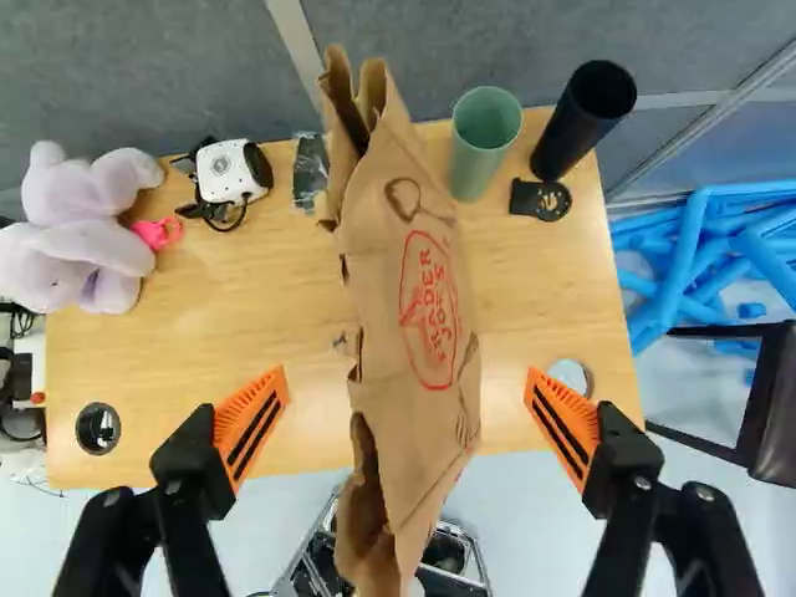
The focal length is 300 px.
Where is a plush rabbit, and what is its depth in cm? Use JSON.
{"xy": [70, 233], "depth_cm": 40.6}
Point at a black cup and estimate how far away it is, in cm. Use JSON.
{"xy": [598, 98], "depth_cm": 41.6}
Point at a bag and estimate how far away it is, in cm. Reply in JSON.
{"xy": [388, 210], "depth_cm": 26.9}
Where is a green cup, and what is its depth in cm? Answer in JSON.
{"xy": [488, 115], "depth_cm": 41.5}
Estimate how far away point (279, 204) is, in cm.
55.2
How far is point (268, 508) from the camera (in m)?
1.17
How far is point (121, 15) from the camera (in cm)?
34.3
